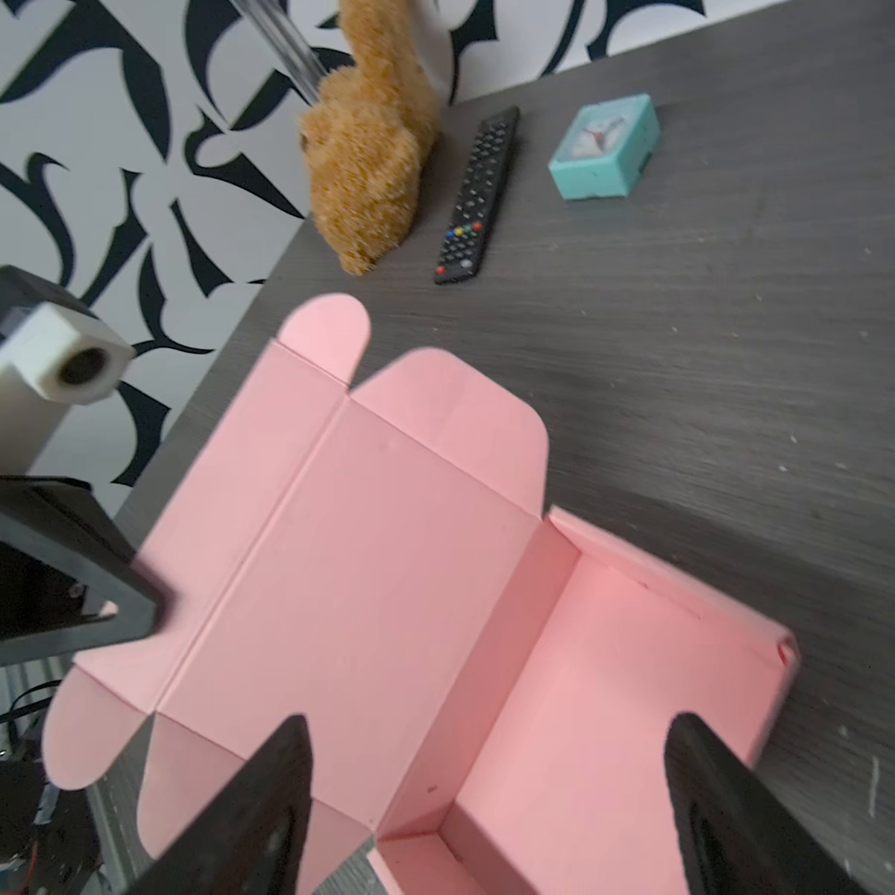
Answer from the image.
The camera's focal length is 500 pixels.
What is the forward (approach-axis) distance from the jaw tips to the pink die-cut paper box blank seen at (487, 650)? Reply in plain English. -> Measured along the approach axis, the fingertips are short of the pink die-cut paper box blank seen at (487, 650) by 98 mm.
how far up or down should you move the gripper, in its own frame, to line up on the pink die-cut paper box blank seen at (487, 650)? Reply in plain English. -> For the arm to point straight at the pink die-cut paper box blank seen at (487, 650), its up/down shift in the tool frame is 84 mm down.
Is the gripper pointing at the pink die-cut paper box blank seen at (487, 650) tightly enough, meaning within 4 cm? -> no
